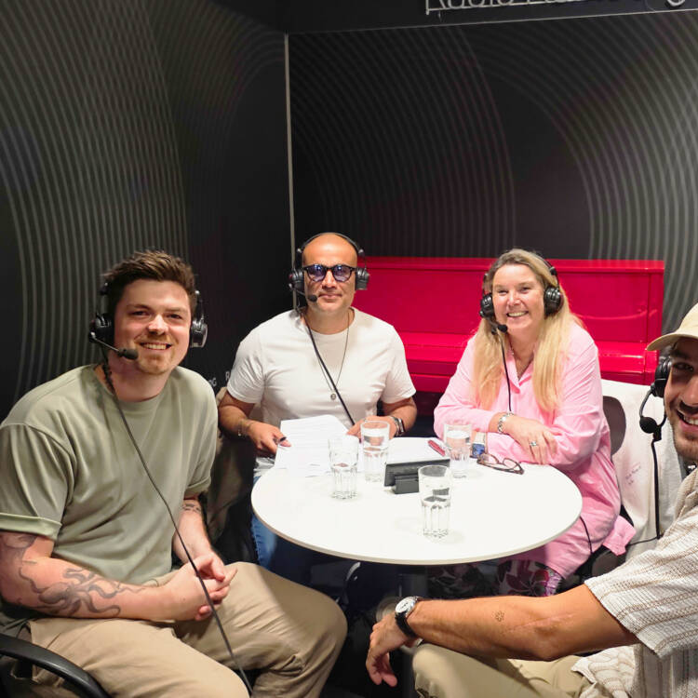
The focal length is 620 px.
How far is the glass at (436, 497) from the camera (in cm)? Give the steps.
Edge pixels: (434, 464), (434, 538)
Physical span ≈ 14.4 cm
Span in the image = 538 − 464 = 74 px
Depth = focal length × physical span ÷ span in the image = 620 × 14.4 ÷ 74 = 120.6 cm
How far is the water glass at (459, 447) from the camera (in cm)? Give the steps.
Edge pixels: (457, 423), (455, 477)
Physical span ≈ 13.1 cm
Span in the image = √((457 − 455)² + (477 − 423)²) = 54 px
Depth = focal length × physical span ÷ span in the image = 620 × 13.1 ÷ 54 = 150.4 cm
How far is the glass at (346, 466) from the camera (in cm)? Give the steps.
Edge pixels: (344, 434), (344, 499)
Physical span ≈ 14.7 cm
Span in the image = 499 − 434 = 65 px
Depth = focal length × physical span ÷ span in the image = 620 × 14.7 ÷ 65 = 140.2 cm
